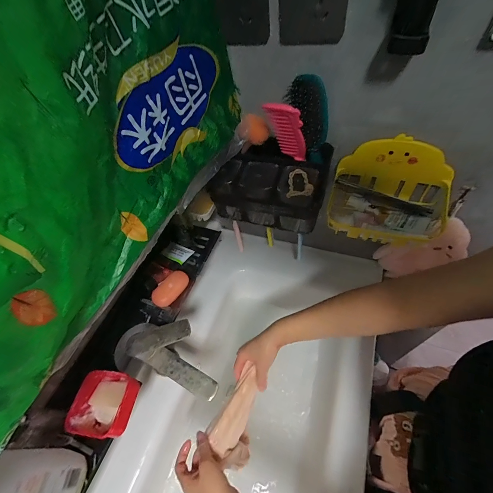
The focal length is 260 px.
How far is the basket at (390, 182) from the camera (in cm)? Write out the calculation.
Opposite edges: (330, 191), (451, 190)
Actual size ~ 21.4 cm
Apparent size = sqrt((451 - 330)**2 + (191 - 190)**2) = 121 px
Depth = focal length * actual size / apparent size = 260 * 21.4 / 121 = 46.0 cm
